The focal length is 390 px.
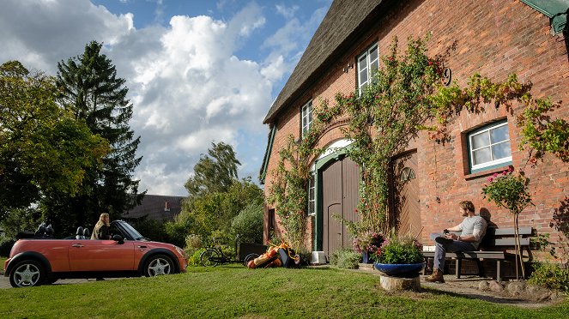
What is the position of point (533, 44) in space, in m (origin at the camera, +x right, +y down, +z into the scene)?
(3.92, -1.82, 6.10)

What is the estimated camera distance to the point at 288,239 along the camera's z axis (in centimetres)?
1396

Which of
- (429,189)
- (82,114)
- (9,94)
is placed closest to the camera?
(429,189)

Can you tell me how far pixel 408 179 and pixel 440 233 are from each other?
6.17ft

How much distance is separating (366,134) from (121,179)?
22.0 m

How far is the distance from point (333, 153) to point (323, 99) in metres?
2.01

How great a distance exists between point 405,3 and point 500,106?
4168mm

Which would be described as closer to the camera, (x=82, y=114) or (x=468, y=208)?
(x=468, y=208)

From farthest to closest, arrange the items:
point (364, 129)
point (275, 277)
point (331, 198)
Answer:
point (331, 198) > point (364, 129) > point (275, 277)

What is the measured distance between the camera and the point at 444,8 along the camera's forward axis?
26.6ft

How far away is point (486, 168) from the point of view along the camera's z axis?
684 cm

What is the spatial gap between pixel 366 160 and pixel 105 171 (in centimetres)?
2243

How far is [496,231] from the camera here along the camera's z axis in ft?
20.7

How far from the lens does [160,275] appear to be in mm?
8180

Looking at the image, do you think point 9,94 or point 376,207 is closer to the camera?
point 376,207

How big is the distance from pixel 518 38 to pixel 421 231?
13.2 feet

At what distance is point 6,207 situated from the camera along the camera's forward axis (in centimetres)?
1958

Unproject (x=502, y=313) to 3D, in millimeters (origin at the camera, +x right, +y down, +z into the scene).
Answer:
(2292, 1620, 4078)

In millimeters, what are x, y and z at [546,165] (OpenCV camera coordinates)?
(3884, 83, 5754)

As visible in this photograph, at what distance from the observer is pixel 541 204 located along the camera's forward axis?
18.9 feet

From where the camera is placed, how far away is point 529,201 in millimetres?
5738

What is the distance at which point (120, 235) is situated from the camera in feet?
29.7

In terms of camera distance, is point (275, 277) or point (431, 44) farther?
point (431, 44)
